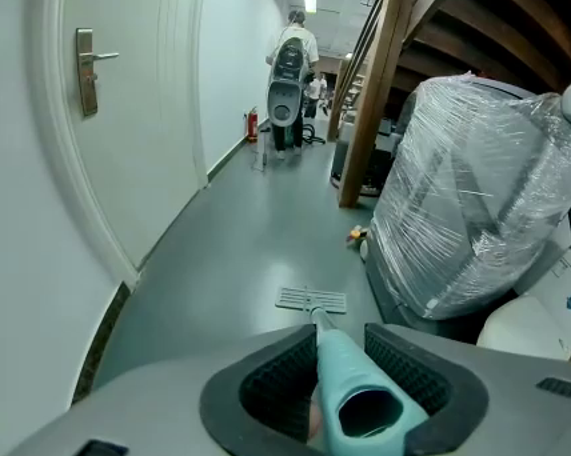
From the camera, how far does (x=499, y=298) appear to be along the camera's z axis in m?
0.61

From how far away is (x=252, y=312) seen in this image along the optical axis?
110.6cm

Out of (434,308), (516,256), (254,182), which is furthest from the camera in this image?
(254,182)

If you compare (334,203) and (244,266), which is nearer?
(244,266)

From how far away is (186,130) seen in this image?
1592 mm

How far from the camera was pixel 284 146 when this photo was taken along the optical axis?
9.238ft

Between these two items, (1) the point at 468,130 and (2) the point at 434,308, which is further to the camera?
(2) the point at 434,308

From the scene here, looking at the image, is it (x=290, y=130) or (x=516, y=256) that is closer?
(x=516, y=256)

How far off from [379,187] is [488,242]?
1712mm

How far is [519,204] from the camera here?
0.36 metres

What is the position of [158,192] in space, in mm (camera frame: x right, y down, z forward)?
(-929, -249, 1415)

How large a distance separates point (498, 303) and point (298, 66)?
107.55 inches

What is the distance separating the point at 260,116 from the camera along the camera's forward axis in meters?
3.66

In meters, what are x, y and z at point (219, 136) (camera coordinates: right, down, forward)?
(-0.800, -1.050, 2.291)

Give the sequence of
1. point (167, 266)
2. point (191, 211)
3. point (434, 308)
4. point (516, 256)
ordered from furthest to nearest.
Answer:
point (191, 211) → point (167, 266) → point (434, 308) → point (516, 256)

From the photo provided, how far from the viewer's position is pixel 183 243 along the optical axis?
1487 millimetres

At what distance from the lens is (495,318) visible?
0.48 metres

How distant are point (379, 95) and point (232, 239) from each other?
153.0 centimetres

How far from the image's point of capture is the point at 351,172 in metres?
1.65

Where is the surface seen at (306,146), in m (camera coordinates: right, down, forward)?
(0.314, -1.410, 3.329)

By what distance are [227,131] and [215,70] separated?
0.79 meters

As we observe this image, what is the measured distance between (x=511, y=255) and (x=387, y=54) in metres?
1.47

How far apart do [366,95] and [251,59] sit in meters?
2.25
